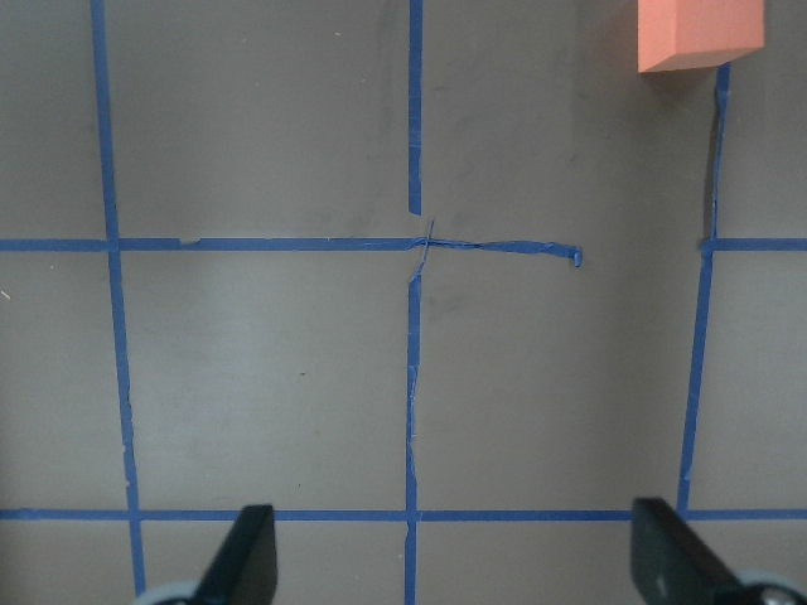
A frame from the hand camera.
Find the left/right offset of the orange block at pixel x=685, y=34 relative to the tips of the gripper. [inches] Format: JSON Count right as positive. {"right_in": 6.9}
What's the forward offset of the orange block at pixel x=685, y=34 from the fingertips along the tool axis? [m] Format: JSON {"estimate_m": 0.249}
